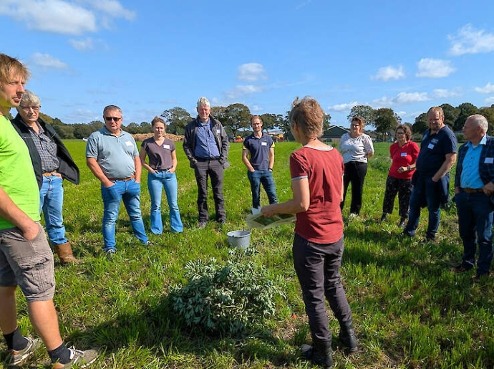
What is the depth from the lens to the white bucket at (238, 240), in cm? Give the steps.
Edges: (226, 234), (250, 234)
Actual span parallel to the image plane ≈ 38.1 cm
Span in pixels = 250 − 226 = 24 px
Focal length ≈ 310 px
Distance from the camera = focal length × actual span / span in pixels = 310 × 38.1 / 24 = 492.1 cm
